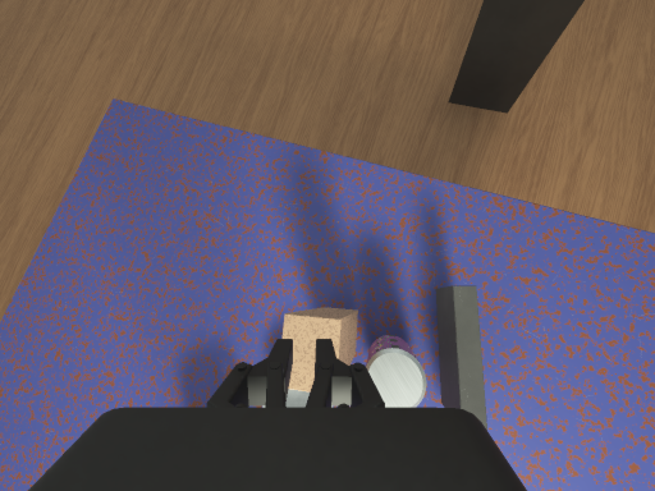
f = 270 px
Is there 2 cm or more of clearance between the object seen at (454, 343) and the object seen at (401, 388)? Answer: yes
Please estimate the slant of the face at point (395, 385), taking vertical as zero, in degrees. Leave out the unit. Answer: 90
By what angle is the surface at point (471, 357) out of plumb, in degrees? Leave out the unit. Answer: 90
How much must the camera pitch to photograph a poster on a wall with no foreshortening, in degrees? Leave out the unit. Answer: 74
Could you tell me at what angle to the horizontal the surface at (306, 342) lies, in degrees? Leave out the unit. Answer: 0
